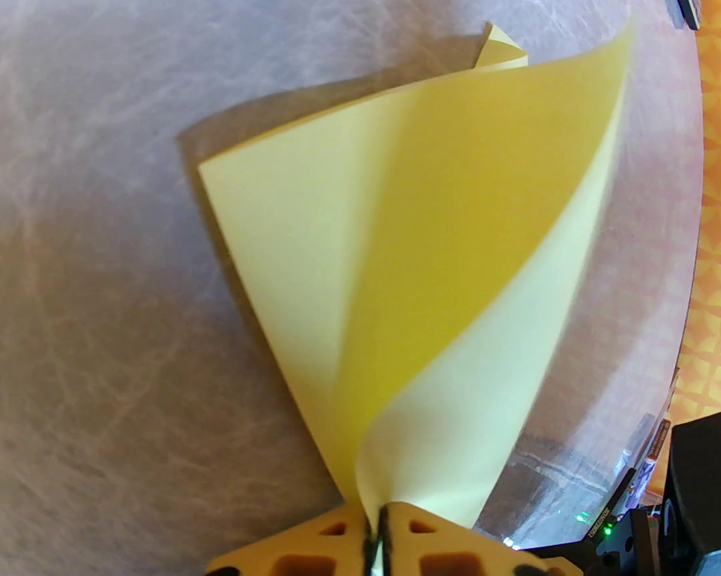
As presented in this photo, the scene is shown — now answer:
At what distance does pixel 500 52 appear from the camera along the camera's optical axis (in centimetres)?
9.2

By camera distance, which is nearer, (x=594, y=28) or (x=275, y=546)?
(x=275, y=546)

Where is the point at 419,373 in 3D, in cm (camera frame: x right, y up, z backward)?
(1.2, -1.7, -8.6)

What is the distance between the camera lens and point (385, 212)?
0.07 metres

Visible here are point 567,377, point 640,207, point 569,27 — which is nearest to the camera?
point 569,27

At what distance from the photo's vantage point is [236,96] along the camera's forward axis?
58mm

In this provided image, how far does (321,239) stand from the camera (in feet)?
0.22

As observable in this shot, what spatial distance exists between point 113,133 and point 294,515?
7.9cm

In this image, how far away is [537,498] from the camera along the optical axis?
188mm

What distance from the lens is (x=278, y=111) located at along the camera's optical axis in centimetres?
6.3

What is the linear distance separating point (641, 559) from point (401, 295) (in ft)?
0.47

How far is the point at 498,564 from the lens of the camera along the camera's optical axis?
0.201ft

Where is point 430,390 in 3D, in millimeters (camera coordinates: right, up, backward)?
(14, -21, -89)

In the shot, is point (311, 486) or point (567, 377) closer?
point (311, 486)

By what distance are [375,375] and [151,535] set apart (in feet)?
0.17

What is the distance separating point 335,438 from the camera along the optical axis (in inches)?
3.12

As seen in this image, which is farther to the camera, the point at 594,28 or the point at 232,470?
the point at 594,28

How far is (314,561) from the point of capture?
2.68 inches

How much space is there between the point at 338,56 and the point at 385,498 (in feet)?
0.29

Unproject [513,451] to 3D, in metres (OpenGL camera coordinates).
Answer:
(0.057, -0.061, -0.151)

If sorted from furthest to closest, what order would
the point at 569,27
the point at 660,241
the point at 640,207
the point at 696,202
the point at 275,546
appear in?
the point at 696,202 → the point at 660,241 → the point at 640,207 → the point at 569,27 → the point at 275,546

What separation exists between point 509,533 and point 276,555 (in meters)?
0.16

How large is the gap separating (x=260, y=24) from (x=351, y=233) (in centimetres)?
3.6
